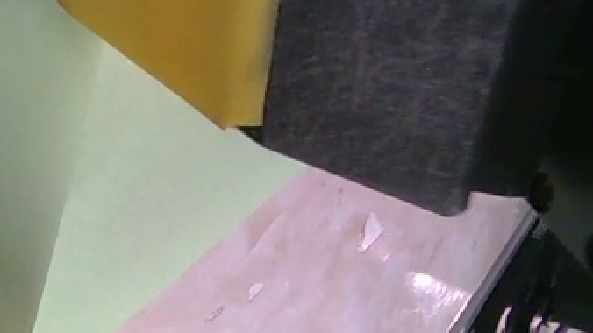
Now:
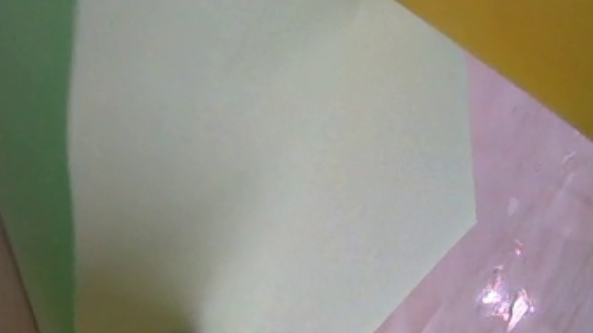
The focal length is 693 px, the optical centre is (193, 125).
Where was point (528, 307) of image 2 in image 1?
[384, 229]
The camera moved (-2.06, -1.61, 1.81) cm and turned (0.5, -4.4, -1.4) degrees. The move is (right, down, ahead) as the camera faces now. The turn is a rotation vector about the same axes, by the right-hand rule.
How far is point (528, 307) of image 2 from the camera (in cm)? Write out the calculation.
Match in image 1: (384, 229)
Lens distortion: small
Without the rotation = (384, 229) rotated by (-0.5, 4.4, 1.4) degrees = (440, 243)
Disparity in x = 440 - 528 = -88 px
Pixels from centre = 440 - 193 = 247 px
Depth = (focal length * move right - pixels from centre * move ahead) / disparity = (693 * (-2.06) - 247 * 1.81) / (-88) = (-1427.58 - 447.07) / (-88) = -1874.65 / (-88) = 21.3 cm
